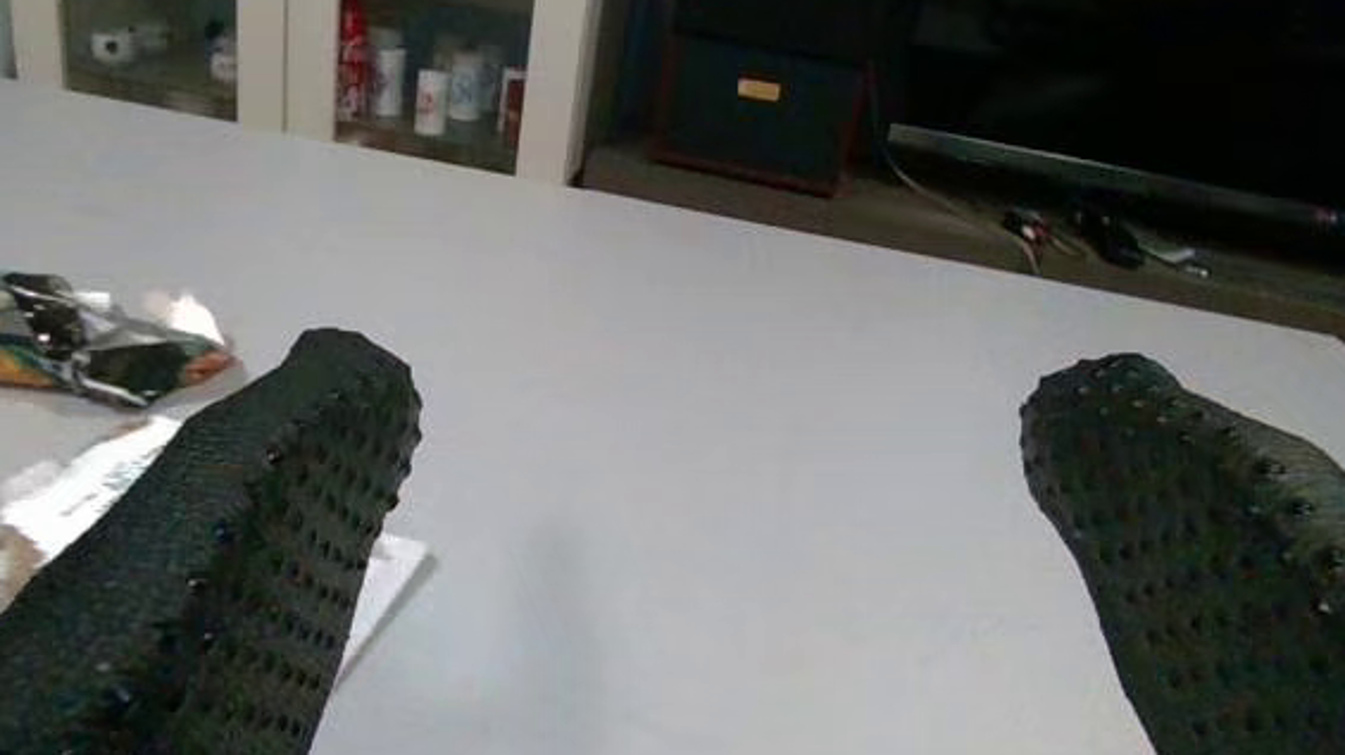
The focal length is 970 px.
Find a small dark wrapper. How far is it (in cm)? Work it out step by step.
Location: (20, 329)
Opposite edges: (54, 387), (71, 289)
Size in the image = sqrt((71 - 54)^2 + (387 - 289)^2) = 99 px
Real size ≈ 3.6 cm
Depth = focal length * real size / size in the image = 970 * 3.6 / 99 = 35.3 cm
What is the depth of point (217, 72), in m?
1.275
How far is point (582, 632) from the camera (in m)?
0.273
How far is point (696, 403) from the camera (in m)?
0.415
